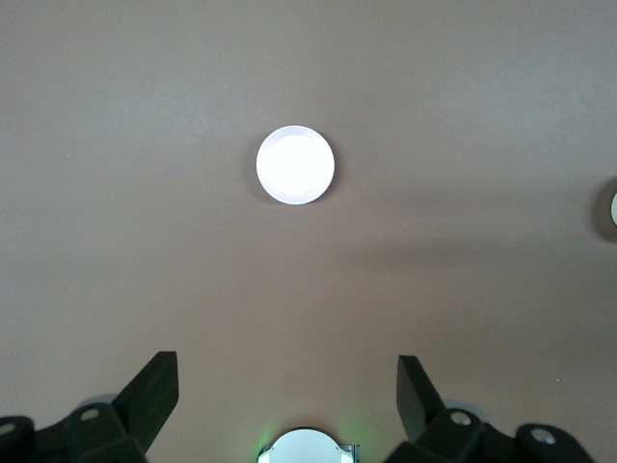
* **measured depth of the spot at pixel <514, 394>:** 0.70 meters
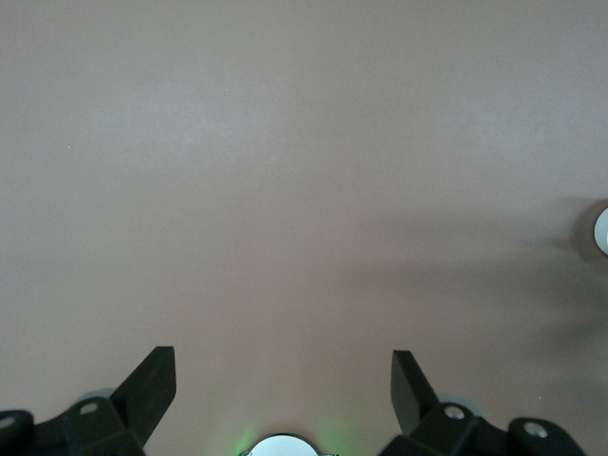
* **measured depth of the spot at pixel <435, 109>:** 0.60 meters
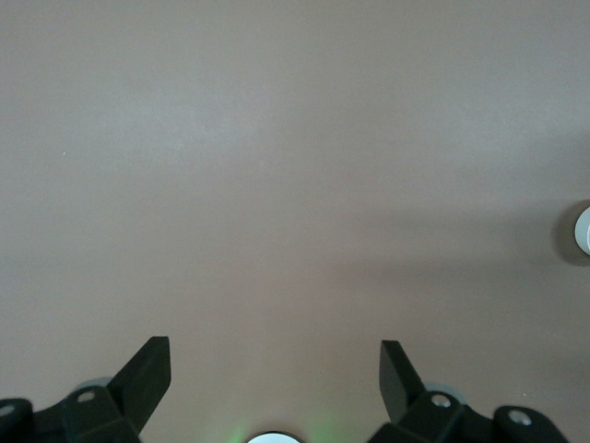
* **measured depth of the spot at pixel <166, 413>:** 0.70 meters
